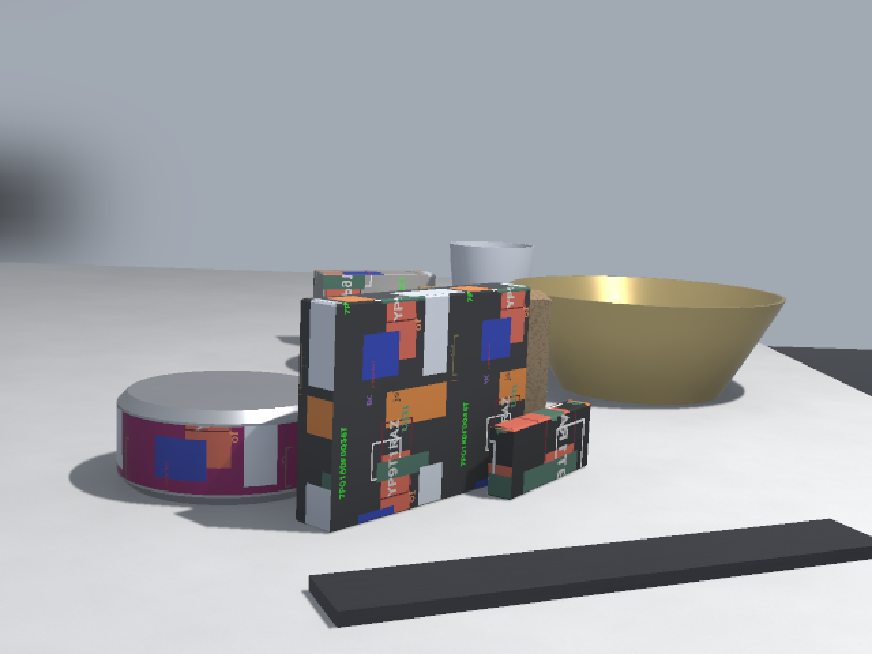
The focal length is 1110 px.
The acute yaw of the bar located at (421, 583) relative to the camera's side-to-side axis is 22 degrees.
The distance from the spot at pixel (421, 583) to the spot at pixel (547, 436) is 5.2 inches.
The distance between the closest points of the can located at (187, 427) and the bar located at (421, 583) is 3.2 inches.
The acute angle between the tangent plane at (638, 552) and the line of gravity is 90 degrees.
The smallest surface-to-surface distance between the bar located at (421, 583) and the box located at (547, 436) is 2.5 inches.
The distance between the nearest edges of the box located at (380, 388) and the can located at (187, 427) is 0.7 inches.
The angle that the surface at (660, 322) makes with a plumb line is 28 degrees.
